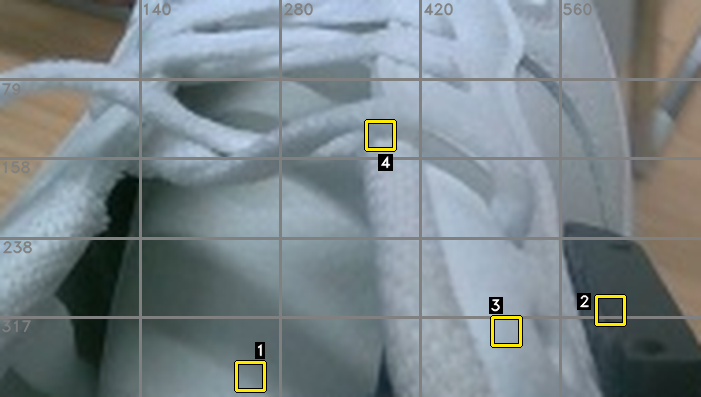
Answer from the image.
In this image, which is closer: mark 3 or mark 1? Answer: Mark 3
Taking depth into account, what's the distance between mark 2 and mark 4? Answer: 3.1cm
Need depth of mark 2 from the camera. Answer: 8.3cm
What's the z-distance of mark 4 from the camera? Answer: 9.0cm
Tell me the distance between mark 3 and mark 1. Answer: 4.0cm
